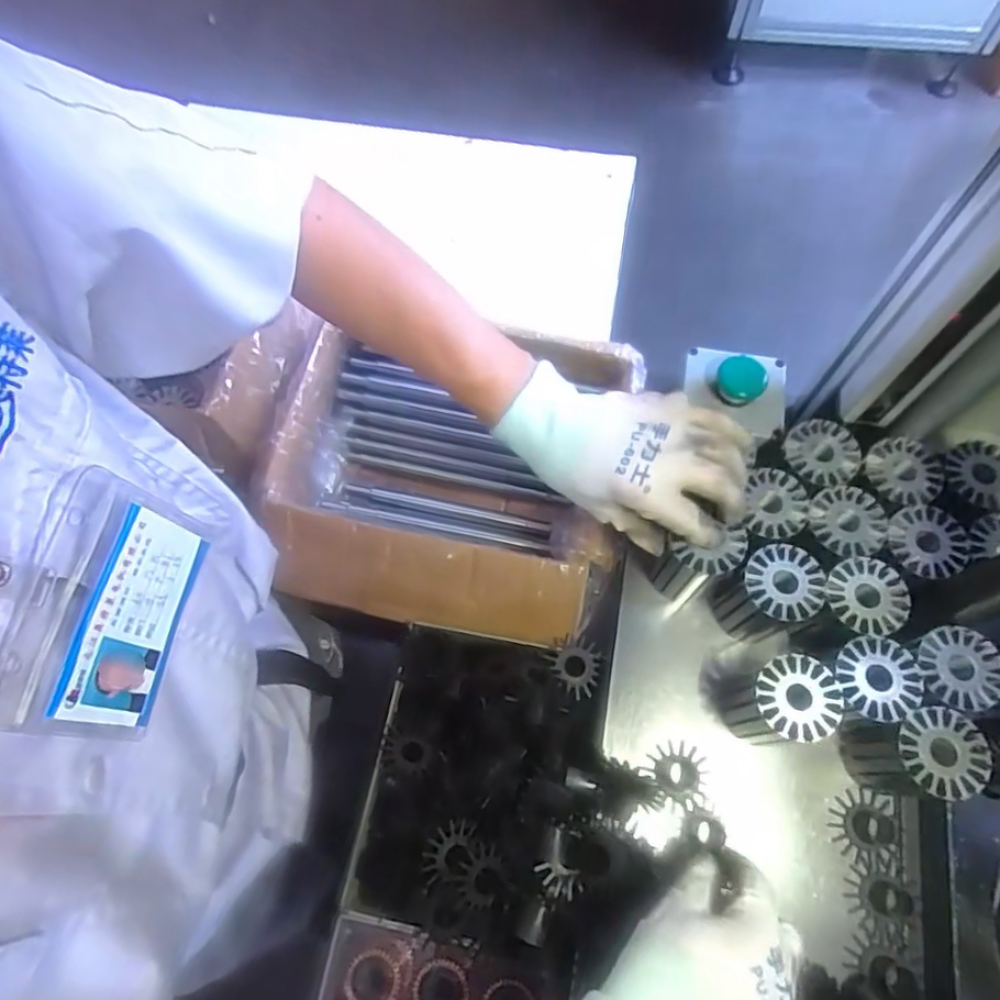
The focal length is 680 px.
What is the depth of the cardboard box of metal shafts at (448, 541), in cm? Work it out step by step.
Opposite edges: (265, 531), (610, 533)
True size: about 31.1 cm
Size in pixels = sqrt((610 - 265)^2 + (533 - 531)^2) = 345 px
Distance from the camera = focal length * true size / size in pixels = 680 * 31.1 / 345 = 61.3 cm
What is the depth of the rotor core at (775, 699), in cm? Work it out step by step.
Opposite edges: (720, 710), (845, 710)
True size: about 8.4 cm
Size in pixels = 845 - 720 = 125 px
Distance from the camera = focal length * true size / size in pixels = 680 * 8.4 / 125 = 45.7 cm
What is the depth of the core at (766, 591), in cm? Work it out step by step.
Opposite edges: (707, 596), (824, 595)
True size: about 8.5 cm
Size in pixels = sqrt((824 - 707)^2 + (596 - 595)^2) = 117 px
Distance from the camera = focal length * true size / size in pixels = 680 * 8.5 / 117 = 49.4 cm
